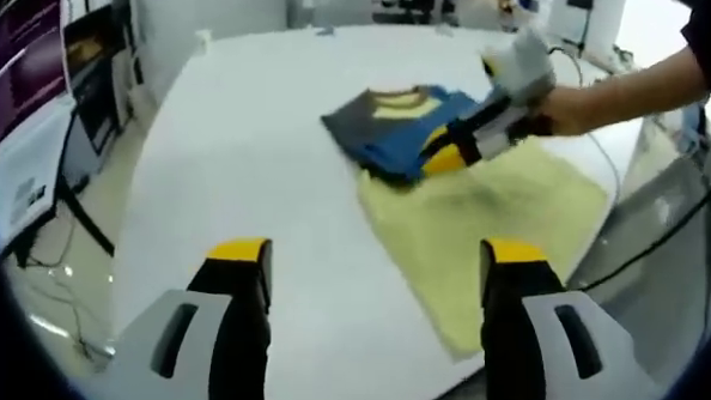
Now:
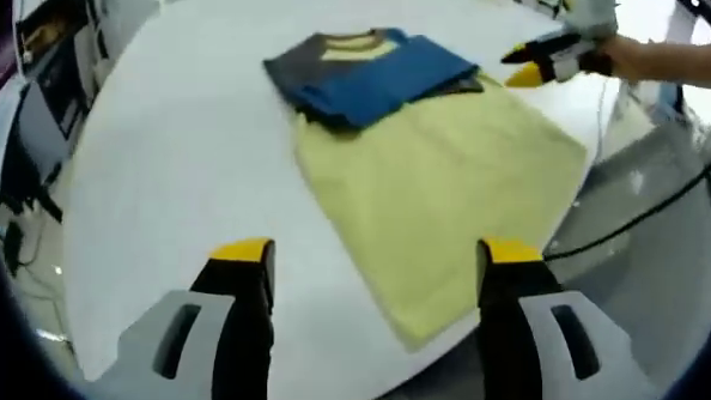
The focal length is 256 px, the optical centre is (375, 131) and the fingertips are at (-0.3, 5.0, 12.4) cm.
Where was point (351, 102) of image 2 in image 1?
[406, 159]
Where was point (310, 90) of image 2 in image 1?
[370, 148]
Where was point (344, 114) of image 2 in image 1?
[404, 173]
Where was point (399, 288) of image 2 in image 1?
[448, 310]
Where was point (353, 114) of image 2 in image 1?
[409, 170]
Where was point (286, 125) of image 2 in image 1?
[351, 179]
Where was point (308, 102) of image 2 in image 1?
[371, 160]
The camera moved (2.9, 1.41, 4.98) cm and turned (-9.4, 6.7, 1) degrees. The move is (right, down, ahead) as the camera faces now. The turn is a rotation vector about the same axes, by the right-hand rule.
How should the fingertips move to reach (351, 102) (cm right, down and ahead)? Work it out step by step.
Same point in image 1: (406, 159)
Lens distortion: small
With the camera's turn undone = (406, 159) rotated by (9.4, -6.7, -1) degrees = (376, 117)
Parallax in x = 376 − 351 = 25 px
Pixels from centre = 376 − 375 = 1 px
Depth = (focal length × move right − pixels from centre × move ahead) / parallax = (256 × 2.9 − 1 × 4.98) / 25 = (742.4 − 4.98) / 25 = 737.42 / 25 = 29.5 cm
Right of the camera = (x − centre x) × depth / focal length = (351 − 375) × 29.5 / 256 = -2.8 cm
Down from the camera = (y − centre y) × depth / focal length = (102 − 131) × 29.5 / 256 = -3.3 cm
Offset = (right, down, depth) − fingertips = (-2.8, -3.3, 29.5) − (-0.3, 5.0, 12.4) = (-2.5, -8.3, 17.1) cm
Between the fingers? no
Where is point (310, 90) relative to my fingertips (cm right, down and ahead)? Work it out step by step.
Same point in image 1: (370, 148)
Lens distortion: small
With the camera's turn undone = (370, 148) rotated by (9.4, -6.7, -1) degrees = (340, 106)
Parallax in x = 340 − 310 = 30 px
Pixels from centre = 340 − 375 = -35 px
Depth = (focal length × move right − pixels from centre × move ahead) / parallax = (256 × 2.9 − (-35) × 4.98) / 30 = (742.4 − (-174.3)) / 30 = 916.7 / 30 = 30.6 cm
Right of the camera ≈ -8.0 cm
Down from the camera ≈ -5.0 cm
Offset = (right, down, depth) − fingertips = (-8.0, -5.0, 30.6) − (-0.3, 5.0, 12.4) = (-7.7, -10.0, 18.2) cm
Between the fingers? no
